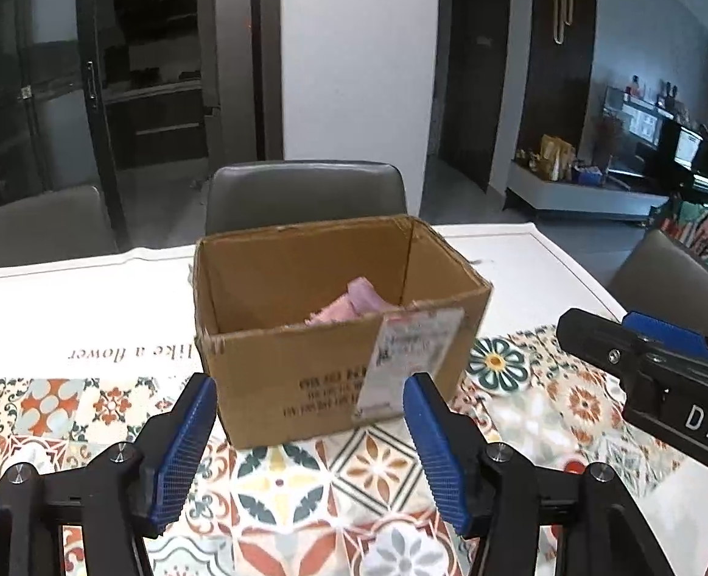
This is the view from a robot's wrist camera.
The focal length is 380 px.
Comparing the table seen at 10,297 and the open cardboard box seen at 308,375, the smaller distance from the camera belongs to the open cardboard box.
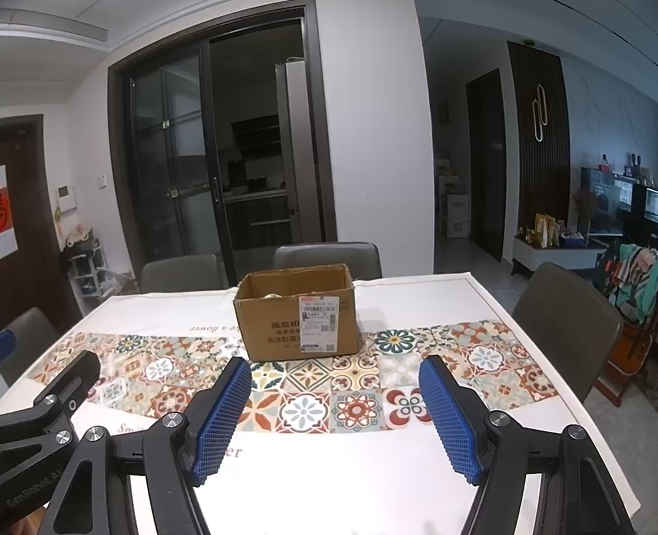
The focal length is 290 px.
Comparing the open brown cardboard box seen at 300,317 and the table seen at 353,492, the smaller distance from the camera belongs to the table.
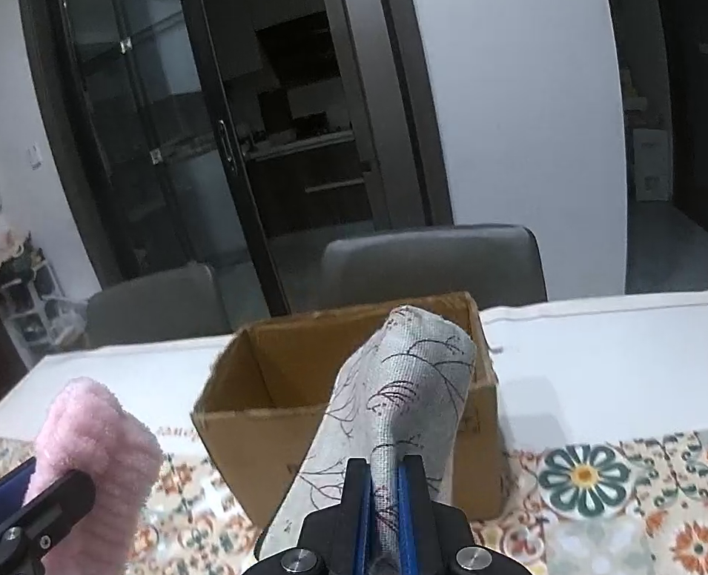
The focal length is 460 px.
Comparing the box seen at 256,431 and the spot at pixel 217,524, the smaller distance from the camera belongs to the box seen at 256,431.
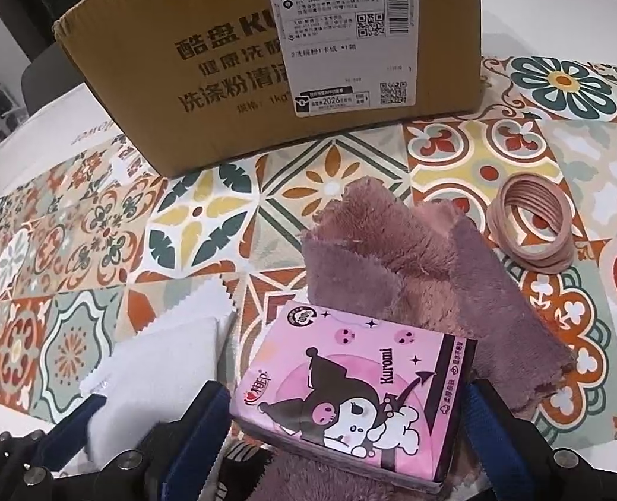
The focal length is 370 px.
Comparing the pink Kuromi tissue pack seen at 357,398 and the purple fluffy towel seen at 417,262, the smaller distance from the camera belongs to the pink Kuromi tissue pack.
